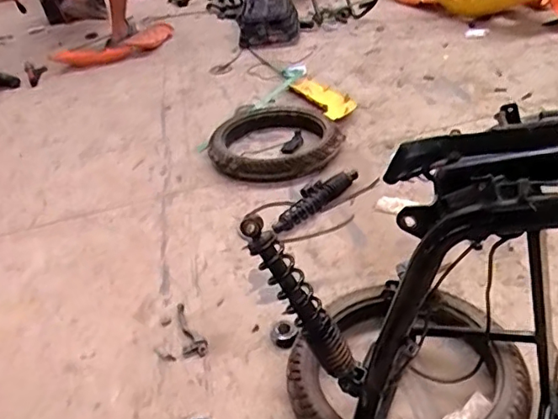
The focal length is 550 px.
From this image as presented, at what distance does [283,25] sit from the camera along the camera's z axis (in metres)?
2.607

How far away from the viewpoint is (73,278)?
1.280 m

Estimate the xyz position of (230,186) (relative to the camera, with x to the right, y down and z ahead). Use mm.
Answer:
(-136, -65, 1549)

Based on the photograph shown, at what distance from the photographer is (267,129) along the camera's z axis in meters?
1.795

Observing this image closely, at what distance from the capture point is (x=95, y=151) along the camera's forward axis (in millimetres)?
1814

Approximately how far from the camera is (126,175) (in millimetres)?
1618

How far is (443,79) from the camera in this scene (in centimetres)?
206.8

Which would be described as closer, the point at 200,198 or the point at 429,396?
the point at 429,396

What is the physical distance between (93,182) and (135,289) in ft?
1.672

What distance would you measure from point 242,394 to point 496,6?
232.5 cm

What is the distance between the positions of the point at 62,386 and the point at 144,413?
182 millimetres

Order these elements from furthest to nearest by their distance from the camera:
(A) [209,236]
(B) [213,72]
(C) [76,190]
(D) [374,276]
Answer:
(B) [213,72] → (C) [76,190] → (A) [209,236] → (D) [374,276]

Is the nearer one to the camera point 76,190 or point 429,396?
point 429,396

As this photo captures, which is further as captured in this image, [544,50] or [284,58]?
[284,58]

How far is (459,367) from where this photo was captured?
0.964m

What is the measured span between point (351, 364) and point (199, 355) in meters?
0.371

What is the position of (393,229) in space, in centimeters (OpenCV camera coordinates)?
(27.8, 4.8, 134.0)

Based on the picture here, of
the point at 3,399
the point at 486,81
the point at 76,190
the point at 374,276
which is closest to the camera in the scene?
the point at 3,399

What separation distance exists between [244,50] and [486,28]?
1.140 meters

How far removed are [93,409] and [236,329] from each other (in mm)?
294

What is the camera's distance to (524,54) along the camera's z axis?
7.297ft

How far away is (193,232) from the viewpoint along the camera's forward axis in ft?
4.568

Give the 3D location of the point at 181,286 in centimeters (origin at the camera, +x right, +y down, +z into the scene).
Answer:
(-21.1, 16.6, 119.8)
